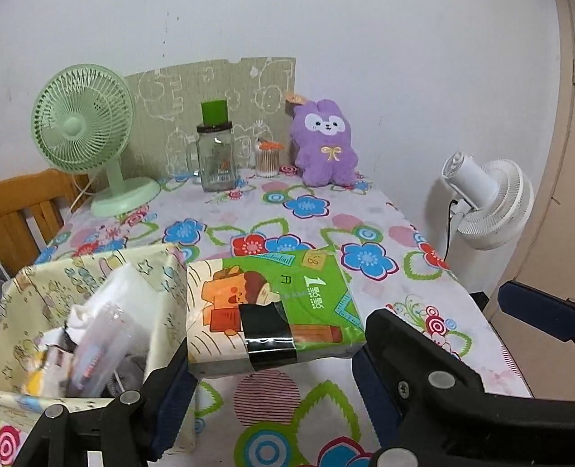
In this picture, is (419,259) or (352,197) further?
(352,197)

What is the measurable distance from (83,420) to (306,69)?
0.717 metres

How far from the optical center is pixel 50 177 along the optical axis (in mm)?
545

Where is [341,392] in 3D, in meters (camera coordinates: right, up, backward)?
(0.049, -0.138, -0.214)

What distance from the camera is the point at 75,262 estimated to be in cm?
21.3

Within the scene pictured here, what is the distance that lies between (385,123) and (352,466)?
2.475 ft

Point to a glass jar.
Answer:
(217, 158)

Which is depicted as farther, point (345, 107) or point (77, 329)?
point (345, 107)

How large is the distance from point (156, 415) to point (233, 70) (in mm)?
679

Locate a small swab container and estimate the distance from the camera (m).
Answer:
[269, 158], 0.616 m

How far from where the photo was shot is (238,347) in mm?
97

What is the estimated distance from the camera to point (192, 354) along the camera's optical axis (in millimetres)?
93

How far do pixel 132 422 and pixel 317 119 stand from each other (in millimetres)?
625

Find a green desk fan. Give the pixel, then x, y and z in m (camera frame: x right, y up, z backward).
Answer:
[85,135], at (-0.345, 0.185, -0.373)

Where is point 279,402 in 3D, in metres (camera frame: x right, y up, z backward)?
(-0.006, -0.143, -0.206)

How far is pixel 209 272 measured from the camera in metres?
0.120

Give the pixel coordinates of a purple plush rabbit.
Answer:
(325,145)

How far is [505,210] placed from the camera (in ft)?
1.837

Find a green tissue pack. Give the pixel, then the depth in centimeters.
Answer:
[273,303], 11.0 centimeters

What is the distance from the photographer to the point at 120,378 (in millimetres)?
160

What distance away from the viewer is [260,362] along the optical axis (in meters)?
0.096

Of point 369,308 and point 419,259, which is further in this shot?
point 419,259

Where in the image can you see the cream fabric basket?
(24,298)
